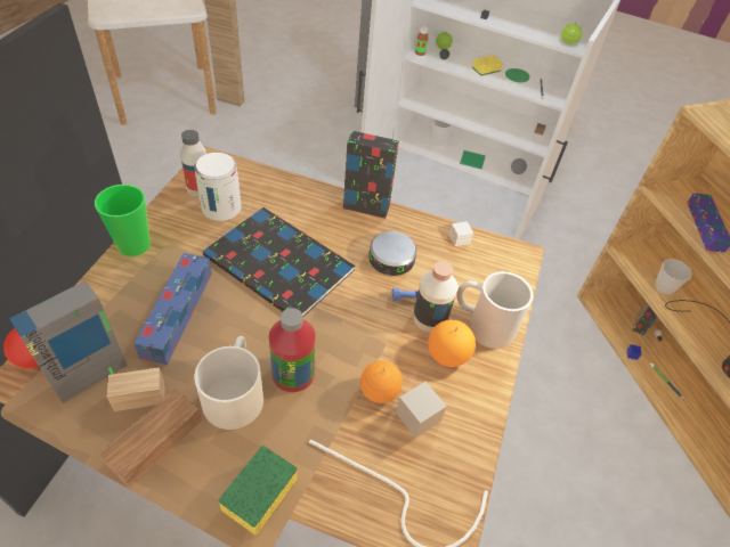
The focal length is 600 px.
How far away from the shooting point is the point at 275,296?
3.303 ft

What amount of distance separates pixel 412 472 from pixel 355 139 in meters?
0.567

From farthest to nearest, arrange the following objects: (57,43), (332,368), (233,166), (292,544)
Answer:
(292,544)
(57,43)
(233,166)
(332,368)

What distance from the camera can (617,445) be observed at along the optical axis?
5.826 ft

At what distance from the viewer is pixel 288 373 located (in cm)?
86.4

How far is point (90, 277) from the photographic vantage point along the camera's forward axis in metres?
1.019

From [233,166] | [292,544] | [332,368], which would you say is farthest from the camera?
[292,544]

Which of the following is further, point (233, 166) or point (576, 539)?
point (576, 539)

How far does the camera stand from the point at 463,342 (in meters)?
0.912

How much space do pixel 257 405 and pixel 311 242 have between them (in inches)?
13.71

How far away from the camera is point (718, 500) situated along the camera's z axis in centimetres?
168.5

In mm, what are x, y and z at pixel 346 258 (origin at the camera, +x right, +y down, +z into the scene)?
(-34, -28, 1092)

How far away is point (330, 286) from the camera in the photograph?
1.030m

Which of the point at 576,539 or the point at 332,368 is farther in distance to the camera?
the point at 576,539

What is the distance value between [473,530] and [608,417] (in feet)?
3.970

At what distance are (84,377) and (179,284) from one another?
199 millimetres

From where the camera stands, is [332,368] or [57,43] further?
[57,43]

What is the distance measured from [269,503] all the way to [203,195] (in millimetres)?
567

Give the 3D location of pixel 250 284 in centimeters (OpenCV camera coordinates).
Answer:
(-19.5, 1.8, 102.0)

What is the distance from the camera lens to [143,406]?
2.853 ft

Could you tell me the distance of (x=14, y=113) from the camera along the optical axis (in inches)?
43.34

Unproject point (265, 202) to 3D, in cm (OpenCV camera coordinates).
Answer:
(-19.5, -14.0, 117.2)

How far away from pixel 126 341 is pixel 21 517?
3.017ft
